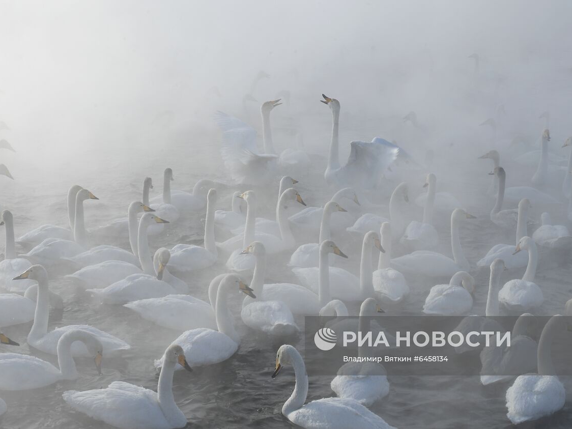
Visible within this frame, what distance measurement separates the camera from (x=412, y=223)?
1184cm

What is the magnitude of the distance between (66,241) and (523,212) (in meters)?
7.14

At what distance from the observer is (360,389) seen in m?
7.24

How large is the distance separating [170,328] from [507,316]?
432cm

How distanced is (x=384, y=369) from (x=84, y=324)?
3.78 metres

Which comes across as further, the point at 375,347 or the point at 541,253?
the point at 541,253

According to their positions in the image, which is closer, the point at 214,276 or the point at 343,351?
the point at 343,351

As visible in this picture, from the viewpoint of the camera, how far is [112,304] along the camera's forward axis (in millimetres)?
9360

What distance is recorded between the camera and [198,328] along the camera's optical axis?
27.1ft

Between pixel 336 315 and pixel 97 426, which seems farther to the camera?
pixel 336 315

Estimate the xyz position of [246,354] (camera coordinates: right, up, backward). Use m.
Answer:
(-0.46, -1.61, -8.21)

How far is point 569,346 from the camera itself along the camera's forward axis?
27.9 feet

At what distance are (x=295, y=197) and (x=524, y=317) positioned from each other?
14.6 feet

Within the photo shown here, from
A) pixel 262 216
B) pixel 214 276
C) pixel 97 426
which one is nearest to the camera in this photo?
pixel 97 426

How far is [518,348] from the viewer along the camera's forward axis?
7.64 meters

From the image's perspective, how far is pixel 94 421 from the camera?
6895 millimetres

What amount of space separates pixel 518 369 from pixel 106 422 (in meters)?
4.25

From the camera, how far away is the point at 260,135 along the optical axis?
64.7 ft

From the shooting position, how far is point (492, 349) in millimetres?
7841

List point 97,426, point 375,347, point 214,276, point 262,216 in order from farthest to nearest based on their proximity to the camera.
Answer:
point 262,216
point 214,276
point 375,347
point 97,426

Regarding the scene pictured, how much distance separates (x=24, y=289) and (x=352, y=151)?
6250mm

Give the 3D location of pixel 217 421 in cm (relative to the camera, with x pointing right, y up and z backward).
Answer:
(-68, -204, -706)

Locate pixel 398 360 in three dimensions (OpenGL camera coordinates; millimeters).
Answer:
(1317, -1706, -8304)
